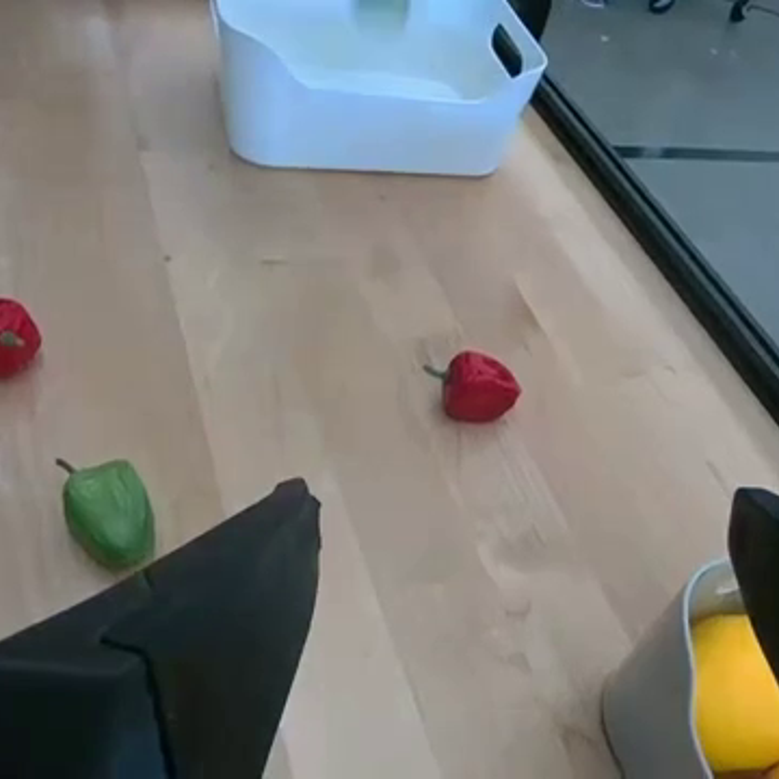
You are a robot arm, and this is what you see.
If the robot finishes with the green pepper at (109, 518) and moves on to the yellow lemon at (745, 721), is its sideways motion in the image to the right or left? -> right
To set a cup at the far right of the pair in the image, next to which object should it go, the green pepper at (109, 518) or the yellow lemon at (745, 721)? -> the yellow lemon
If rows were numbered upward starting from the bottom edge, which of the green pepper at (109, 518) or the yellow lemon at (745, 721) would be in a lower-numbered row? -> the yellow lemon
